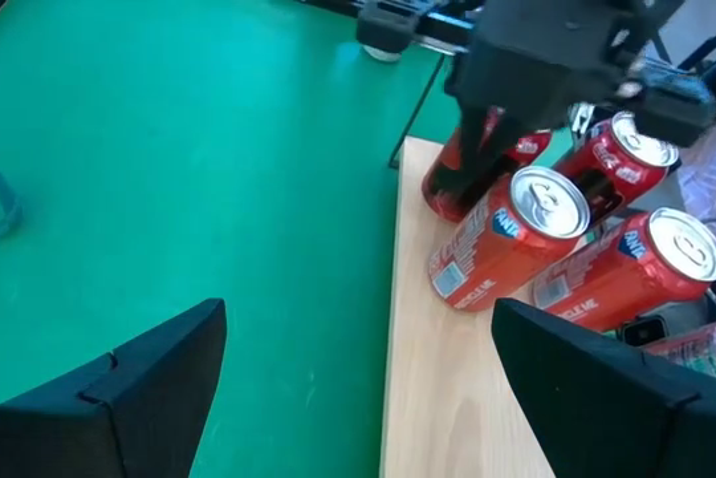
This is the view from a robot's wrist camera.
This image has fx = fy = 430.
> If grasping right here misses the silver lid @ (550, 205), should the retry be further to the left or right in the camera view?
right
> To group a napkin with the silver lid, which side of the photo, left or right, should it be placed on?
right
